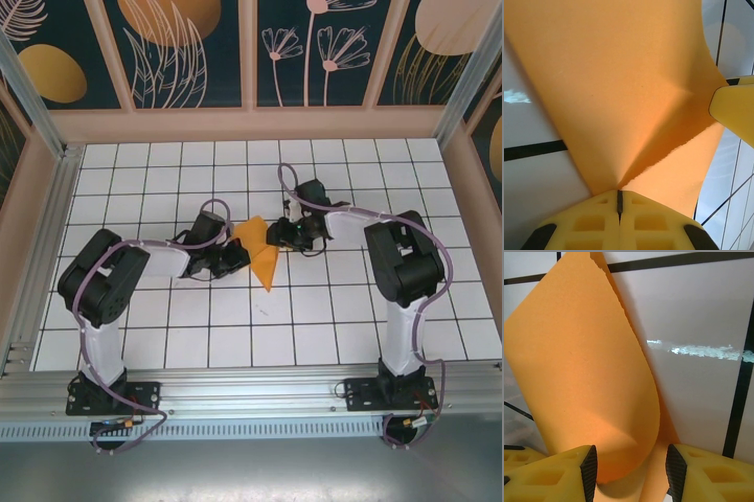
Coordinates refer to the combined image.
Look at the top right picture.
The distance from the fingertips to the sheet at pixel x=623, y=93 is 5 centimeters.
